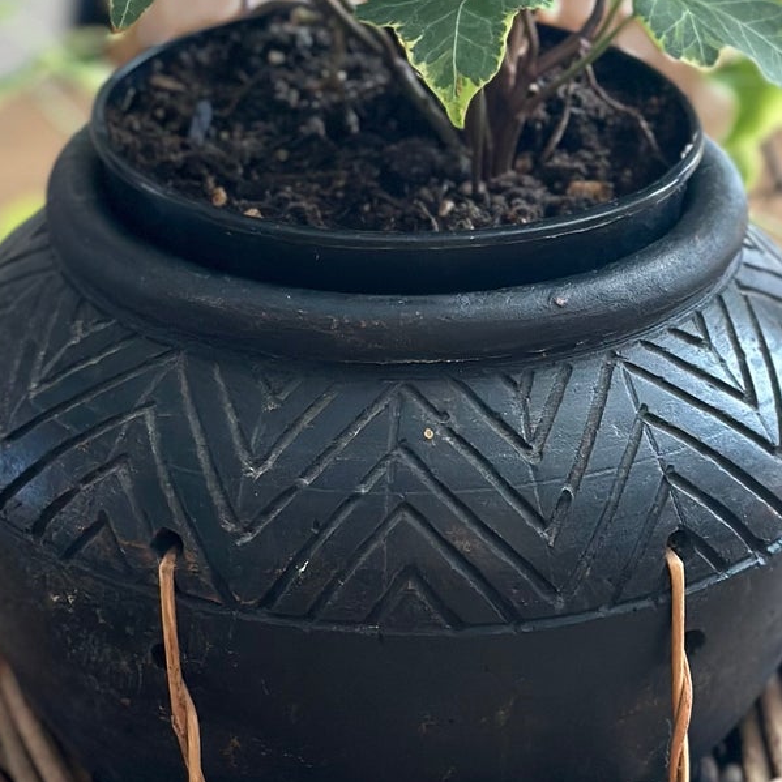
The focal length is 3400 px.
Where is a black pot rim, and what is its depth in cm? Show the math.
Pixel: (389, 316)
Edge pixels: (63, 270), (717, 286)
Span in pixels = √((717 - 63)² + (286 - 270)²) = 654 px
True span ≈ 11.9 cm
Depth = focal length × true span / span in pixels = 3400 × 11.9 / 654 = 61.9 cm
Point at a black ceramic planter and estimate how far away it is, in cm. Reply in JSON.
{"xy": [394, 504], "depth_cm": 60.1}
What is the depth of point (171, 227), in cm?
63.6
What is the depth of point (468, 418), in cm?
60.8
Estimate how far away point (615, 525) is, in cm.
60.8
